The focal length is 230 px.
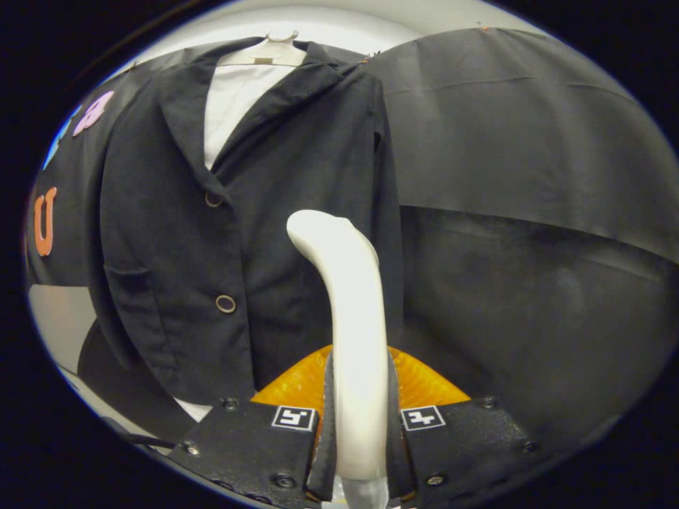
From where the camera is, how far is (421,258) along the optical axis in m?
0.48

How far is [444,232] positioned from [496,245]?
0.12 meters

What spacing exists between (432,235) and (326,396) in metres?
0.44

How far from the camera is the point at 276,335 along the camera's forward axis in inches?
9.52

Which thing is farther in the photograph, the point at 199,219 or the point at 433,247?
the point at 433,247

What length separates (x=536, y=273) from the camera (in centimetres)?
27.1

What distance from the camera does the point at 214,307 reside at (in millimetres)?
203

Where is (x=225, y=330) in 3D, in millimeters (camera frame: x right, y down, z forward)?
(-125, 91, 209)

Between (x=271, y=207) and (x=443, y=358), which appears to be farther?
(x=443, y=358)

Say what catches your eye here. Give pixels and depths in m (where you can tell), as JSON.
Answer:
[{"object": "hanger", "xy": [268, 50]}, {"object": "garment steamer", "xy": [346, 311]}, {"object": "jacket", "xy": [244, 233], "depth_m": 0.214}, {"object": "white shirt", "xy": [233, 105]}]

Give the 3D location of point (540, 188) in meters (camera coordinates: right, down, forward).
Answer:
(0.319, -0.128, 0.243)

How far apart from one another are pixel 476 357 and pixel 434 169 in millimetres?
493

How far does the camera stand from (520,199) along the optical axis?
279 millimetres

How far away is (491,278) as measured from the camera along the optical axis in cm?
34.9

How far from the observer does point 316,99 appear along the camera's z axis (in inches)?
8.74

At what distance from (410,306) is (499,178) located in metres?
0.39

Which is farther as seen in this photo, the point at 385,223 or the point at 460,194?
the point at 460,194

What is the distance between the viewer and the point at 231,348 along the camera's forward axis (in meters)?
0.21
